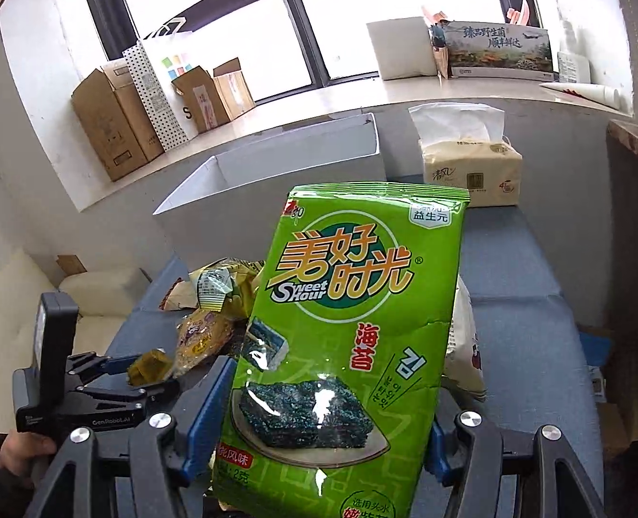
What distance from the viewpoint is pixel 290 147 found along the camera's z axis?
471mm

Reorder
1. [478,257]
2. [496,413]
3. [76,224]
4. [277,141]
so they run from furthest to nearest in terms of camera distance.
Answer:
[76,224] > [277,141] > [478,257] > [496,413]

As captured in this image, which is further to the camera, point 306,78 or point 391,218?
point 306,78

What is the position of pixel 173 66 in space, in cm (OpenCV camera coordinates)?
(-46.5, -64.4, 73.2)

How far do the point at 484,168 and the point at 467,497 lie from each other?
36.9 cm

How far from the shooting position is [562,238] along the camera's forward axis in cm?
46.2

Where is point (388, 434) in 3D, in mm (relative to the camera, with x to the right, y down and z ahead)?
(21, 51, 74)

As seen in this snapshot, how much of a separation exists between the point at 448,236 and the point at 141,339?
396 mm

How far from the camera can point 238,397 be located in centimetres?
9.1

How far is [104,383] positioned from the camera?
0.292 metres

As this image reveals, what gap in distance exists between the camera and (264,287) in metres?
0.108

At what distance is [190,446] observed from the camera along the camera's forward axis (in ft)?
0.200

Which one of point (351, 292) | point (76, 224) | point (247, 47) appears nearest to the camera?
point (351, 292)

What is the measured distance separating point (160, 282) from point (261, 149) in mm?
282

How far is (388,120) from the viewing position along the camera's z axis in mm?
436

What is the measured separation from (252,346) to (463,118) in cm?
37.6

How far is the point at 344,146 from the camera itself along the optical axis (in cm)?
45.5

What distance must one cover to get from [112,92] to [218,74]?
409 mm

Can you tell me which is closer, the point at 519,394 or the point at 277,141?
the point at 519,394

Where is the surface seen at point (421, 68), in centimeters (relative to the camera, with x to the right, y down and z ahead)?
(27.6, -52.0, 64.4)

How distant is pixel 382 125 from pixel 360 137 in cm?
4.6

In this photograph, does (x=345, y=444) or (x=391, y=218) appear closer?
(x=345, y=444)

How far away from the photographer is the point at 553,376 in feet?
0.545
